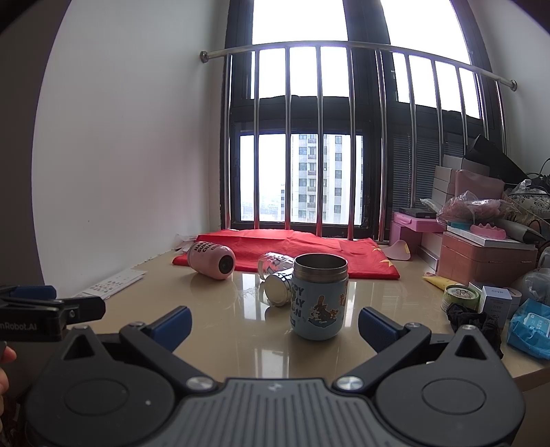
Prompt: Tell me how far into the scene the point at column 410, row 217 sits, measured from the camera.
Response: ~30.7 inches

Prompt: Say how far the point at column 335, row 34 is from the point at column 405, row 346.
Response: ~55.3 inches

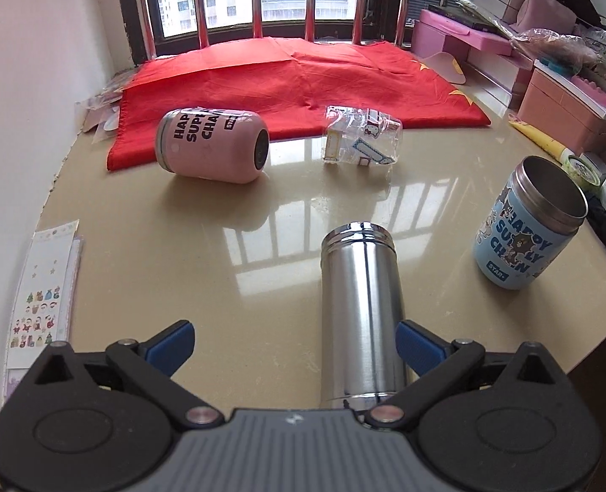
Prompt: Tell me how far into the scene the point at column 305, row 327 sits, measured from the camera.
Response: ~10.0 inches

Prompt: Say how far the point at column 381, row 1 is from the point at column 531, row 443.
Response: ~39.1 inches

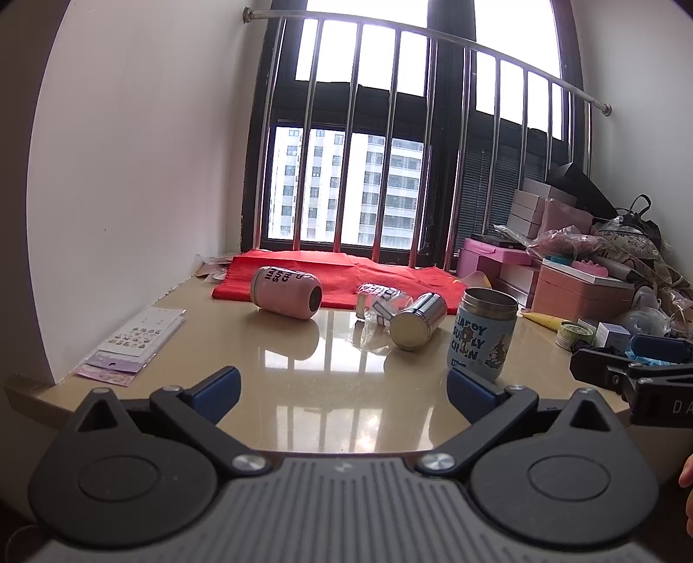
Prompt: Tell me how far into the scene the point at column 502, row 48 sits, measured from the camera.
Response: ~38.9 inches

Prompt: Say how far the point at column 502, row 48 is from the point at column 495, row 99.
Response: ~15.3 inches

